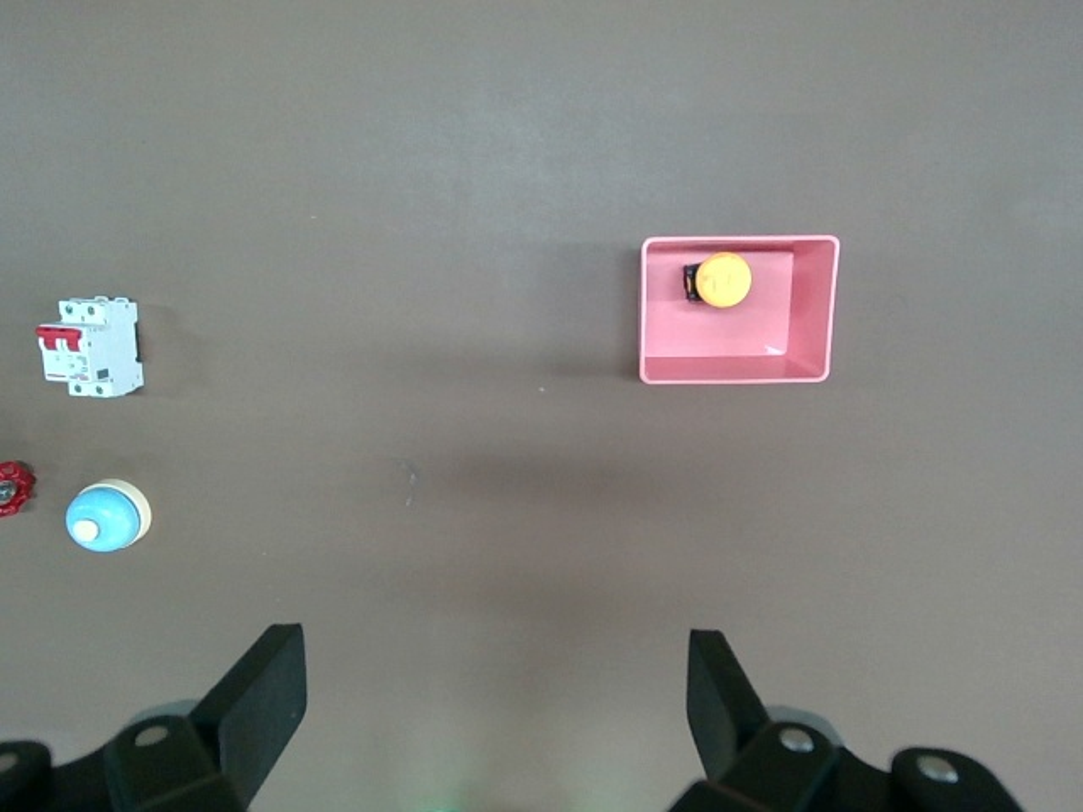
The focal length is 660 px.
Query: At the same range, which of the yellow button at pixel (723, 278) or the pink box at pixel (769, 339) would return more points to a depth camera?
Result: The pink box
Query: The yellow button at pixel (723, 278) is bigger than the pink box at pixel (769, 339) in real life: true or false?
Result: False
